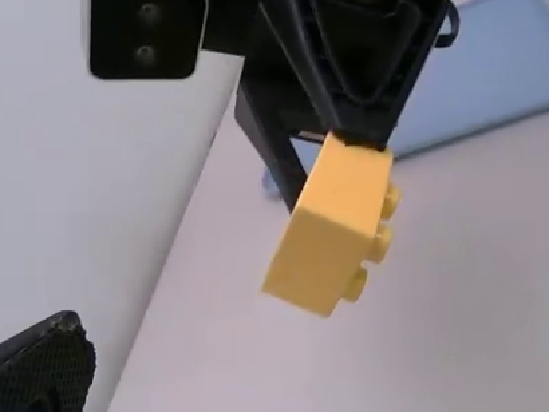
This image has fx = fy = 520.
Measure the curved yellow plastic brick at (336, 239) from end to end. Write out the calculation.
Actual size ≈ 4.3 cm
Endpoints: (307, 309), (374, 150)
Size in pixels = √((374 − 307)² + (309 − 150)²) = 173 px
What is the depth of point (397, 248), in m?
0.484
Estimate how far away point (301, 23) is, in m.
0.156
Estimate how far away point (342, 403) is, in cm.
39.5
